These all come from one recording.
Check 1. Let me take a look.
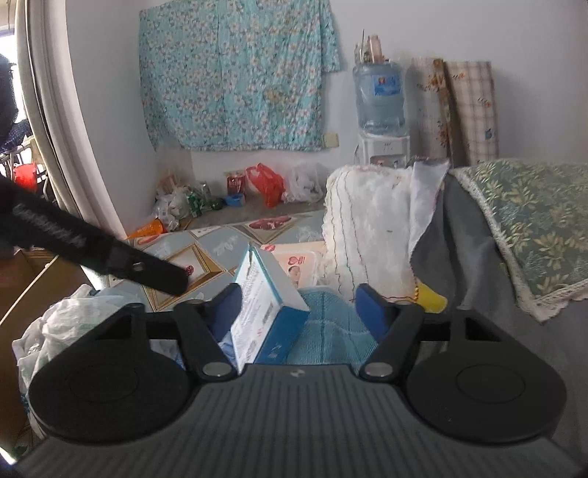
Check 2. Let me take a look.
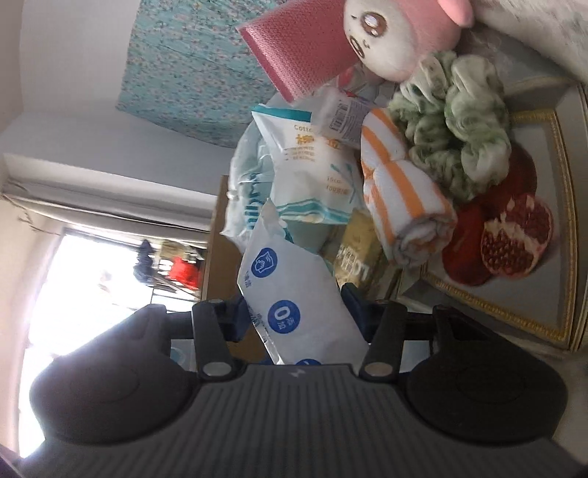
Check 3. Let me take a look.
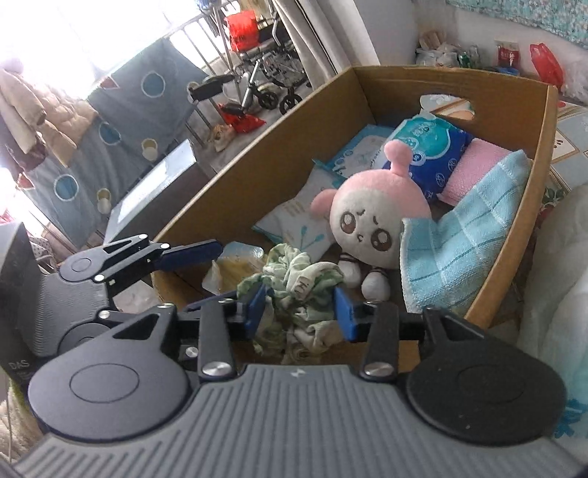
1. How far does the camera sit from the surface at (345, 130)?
about 0.36 meters
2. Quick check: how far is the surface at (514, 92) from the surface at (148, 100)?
about 2.34 meters
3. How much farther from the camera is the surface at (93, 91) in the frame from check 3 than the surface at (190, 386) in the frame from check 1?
1.44 meters
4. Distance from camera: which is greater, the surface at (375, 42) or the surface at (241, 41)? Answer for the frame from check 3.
the surface at (241, 41)
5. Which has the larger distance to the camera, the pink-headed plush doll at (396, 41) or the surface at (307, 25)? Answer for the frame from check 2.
the surface at (307, 25)
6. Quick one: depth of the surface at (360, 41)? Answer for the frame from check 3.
about 1.17 meters
